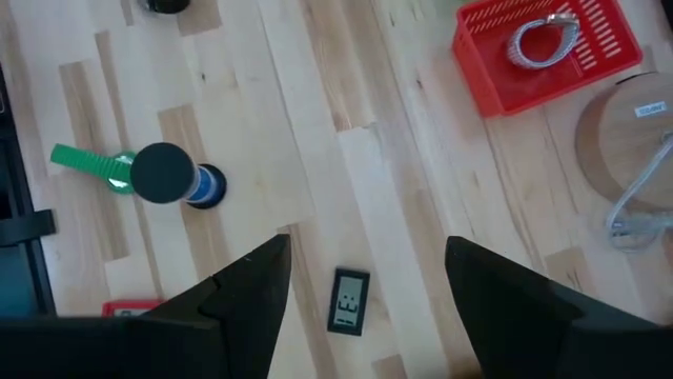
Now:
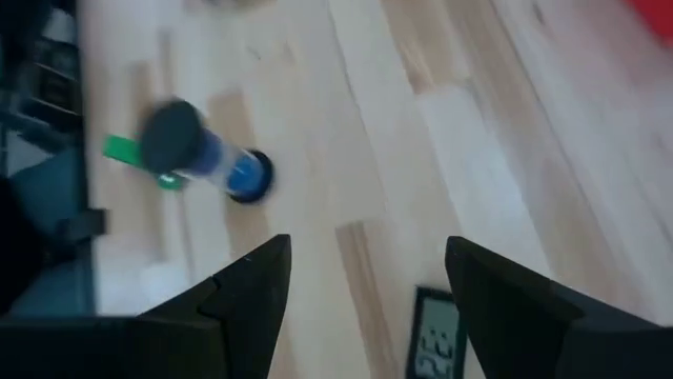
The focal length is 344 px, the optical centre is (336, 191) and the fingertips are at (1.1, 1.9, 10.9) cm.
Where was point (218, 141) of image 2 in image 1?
[194, 171]
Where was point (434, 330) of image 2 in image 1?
[346, 295]
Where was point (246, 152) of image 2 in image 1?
[202, 167]
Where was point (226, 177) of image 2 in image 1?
[193, 193]
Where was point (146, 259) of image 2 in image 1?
[102, 254]
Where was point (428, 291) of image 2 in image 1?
[343, 271]
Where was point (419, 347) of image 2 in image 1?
[336, 308]
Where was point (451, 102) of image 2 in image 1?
[361, 140]
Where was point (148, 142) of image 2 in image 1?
[140, 174]
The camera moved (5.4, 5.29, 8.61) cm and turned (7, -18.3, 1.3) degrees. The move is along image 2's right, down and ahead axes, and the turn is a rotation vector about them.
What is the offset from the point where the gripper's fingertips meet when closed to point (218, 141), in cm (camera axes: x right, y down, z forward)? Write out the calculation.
Same point in image 1: (194, 171)
Lens distortion: small
Corrected for the turn = (194, 171) rotated by (-7, 18.3, -1.3) degrees = (311, 215)
Parallax in x = 311 - 218 = 93 px
Pixels from centre = 311 - 336 = -25 px
Depth = (focal length * move right - pixels from centre * move ahead) / parallax = (344 * 5.4 - (-25) * 8.61) / 93 = (1857.6 - (-215.25)) / 93 = 2072.85 / 93 = 22.3 cm
Right of the camera = (x - centre x) * depth / focal length = (218 - 336) * 22.3 / 344 = -7.6 cm
Down from the camera = (y - centre y) * depth / focal length = (141 - 191) * 22.3 / 344 = -3.2 cm
From the fingertips = (right, down, depth) - fingertips = (-7.6, -3.2, 22.3) - (1.1, 1.9, 10.9) = (-8.7, -5.1, 11.4) cm
Would closing now pinch that exact spot? no
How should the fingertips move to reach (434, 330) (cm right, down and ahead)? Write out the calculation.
Same point in image 1: (346, 295)
Lens distortion: small
Corrected for the turn = (346, 295) rotated by (-7, 18.3, -1.3) degrees = (468, 350)
Parallax in x = 468 - 434 = 34 px
Pixels from centre = 468 - 336 = 132 px
Depth = (focal length * move right - pixels from centre * move ahead) / parallax = (344 * 5.4 - 132 * 8.61) / 34 = (1857.6 - 1136.52) / 34 = 721.08 / 34 = 21.2 cm
Right of the camera = (x - centre x) * depth / focal length = (434 - 336) * 21.2 / 344 = 6.0 cm
Down from the camera = (y - centre y) * depth / focal length = (330 - 191) * 21.2 / 344 = 8.6 cm
From the fingertips = (right, down, depth) - fingertips = (6.0, 8.6, 21.2) - (1.1, 1.9, 10.9) = (4.9, 6.7, 10.3) cm
Would closing now pinch that exact spot? no
